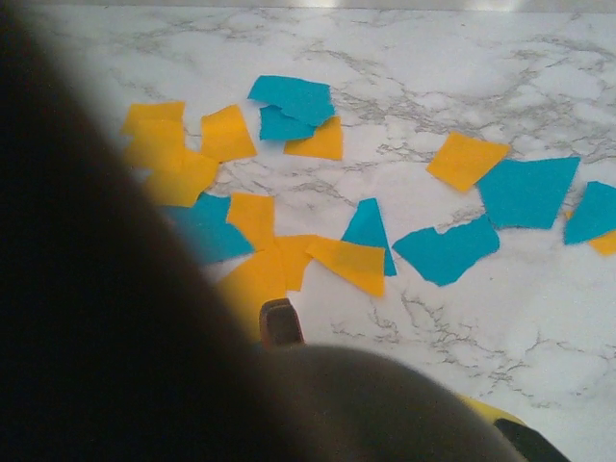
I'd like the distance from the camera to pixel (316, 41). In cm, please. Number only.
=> 40.8
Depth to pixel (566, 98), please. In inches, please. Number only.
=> 13.5
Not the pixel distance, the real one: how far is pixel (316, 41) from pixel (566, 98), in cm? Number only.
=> 25.1
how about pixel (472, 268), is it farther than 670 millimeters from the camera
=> nope
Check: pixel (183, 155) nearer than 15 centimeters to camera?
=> nope
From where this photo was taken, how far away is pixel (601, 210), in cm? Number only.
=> 29.0
